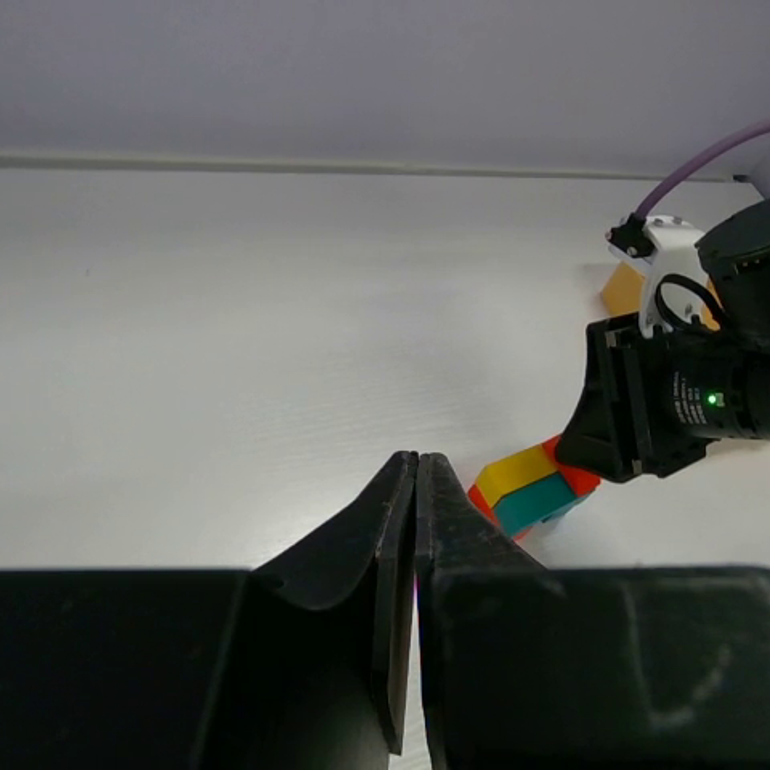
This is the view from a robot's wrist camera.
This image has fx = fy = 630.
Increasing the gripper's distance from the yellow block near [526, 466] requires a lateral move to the left.
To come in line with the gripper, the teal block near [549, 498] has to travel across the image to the left.
